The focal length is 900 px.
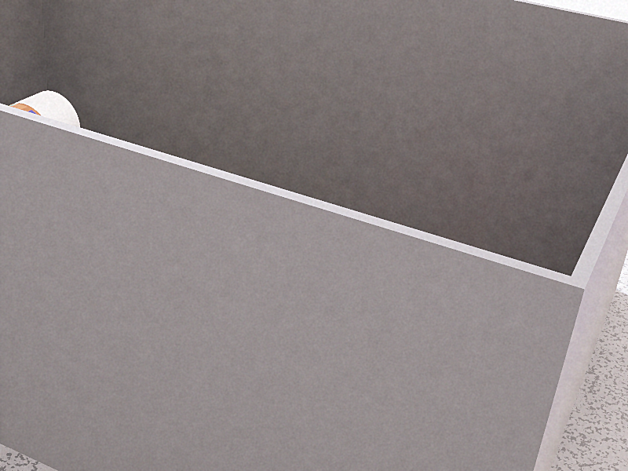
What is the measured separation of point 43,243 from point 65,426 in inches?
4.60

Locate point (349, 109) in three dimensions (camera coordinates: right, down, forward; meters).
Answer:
(0.031, -0.111, 0.793)

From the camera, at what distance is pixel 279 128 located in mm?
833

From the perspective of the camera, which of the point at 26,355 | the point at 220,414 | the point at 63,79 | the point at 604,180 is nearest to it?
the point at 220,414

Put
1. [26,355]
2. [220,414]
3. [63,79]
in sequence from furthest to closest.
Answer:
[63,79]
[26,355]
[220,414]

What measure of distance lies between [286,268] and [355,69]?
0.42m

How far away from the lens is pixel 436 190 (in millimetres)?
788

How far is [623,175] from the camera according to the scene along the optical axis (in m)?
0.42

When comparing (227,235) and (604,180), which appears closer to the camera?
(227,235)

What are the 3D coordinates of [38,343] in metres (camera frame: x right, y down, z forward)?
(-0.148, 0.058, 0.485)

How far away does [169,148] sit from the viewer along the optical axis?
0.90 metres

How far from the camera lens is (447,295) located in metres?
0.36

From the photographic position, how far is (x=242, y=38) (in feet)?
2.66

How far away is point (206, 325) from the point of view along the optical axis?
42.4 centimetres

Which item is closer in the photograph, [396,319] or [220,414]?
[396,319]

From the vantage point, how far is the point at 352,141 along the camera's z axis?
80.5 centimetres

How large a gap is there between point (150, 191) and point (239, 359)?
3.49 inches

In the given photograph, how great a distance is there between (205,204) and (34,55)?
0.59 metres

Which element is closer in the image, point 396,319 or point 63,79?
point 396,319

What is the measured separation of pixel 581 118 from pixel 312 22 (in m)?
0.24

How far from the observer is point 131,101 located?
2.942ft

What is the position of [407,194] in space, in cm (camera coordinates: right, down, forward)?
(8.3, -3.7, 80.3)

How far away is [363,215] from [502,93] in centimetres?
39.8
